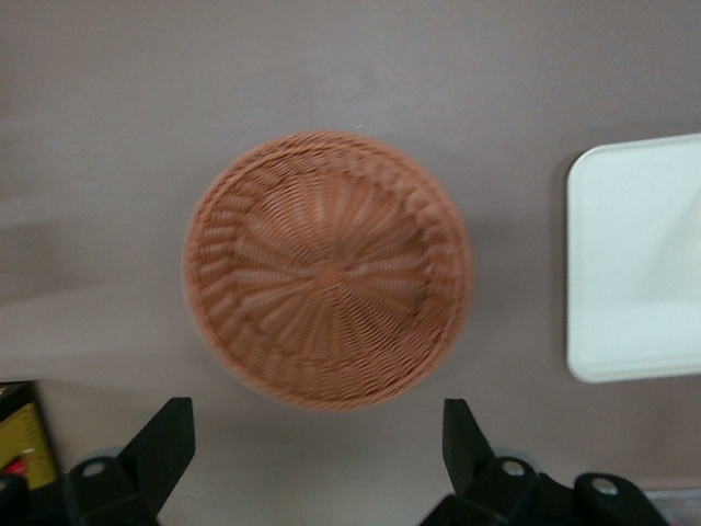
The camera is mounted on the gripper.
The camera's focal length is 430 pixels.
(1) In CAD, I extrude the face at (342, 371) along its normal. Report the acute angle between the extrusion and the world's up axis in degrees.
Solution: 42°
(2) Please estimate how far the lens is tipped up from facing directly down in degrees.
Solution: 14°
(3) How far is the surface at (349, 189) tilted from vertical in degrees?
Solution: 87°
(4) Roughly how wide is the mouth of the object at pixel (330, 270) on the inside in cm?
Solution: 27.3 cm
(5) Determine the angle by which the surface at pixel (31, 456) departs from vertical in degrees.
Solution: 1°
